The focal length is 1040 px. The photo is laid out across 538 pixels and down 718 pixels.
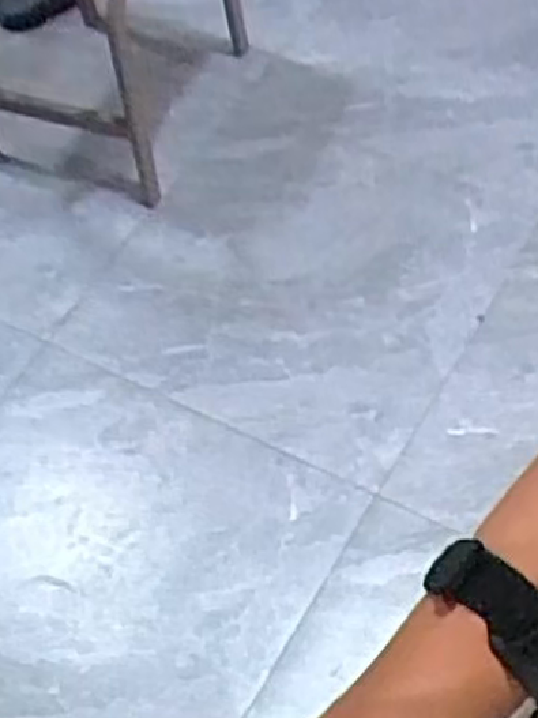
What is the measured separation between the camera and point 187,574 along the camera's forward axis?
138.1 cm

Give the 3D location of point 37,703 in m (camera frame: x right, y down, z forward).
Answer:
(-0.300, 0.446, 1.313)

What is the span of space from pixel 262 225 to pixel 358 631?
2.219ft

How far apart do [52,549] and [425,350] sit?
600 mm

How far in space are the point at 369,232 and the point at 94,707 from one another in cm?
81.3

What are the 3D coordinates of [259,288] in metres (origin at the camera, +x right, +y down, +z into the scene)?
(-0.013, -0.103, 1.622)

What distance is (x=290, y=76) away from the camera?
1.824 m

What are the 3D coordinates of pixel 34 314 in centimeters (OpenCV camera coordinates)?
(-35.9, -6.3, 165.4)

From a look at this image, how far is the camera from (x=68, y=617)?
137.2 cm

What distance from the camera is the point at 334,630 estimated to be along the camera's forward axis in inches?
51.94

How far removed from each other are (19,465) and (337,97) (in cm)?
79.9

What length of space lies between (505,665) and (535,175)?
4.671 ft

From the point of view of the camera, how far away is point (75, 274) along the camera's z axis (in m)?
1.686

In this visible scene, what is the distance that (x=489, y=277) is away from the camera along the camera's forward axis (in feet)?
5.182

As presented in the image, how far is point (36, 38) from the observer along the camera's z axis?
1951mm

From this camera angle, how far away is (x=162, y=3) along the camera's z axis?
6.691 ft

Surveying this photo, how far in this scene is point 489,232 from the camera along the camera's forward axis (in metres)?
1.620

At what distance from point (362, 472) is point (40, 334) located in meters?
0.547
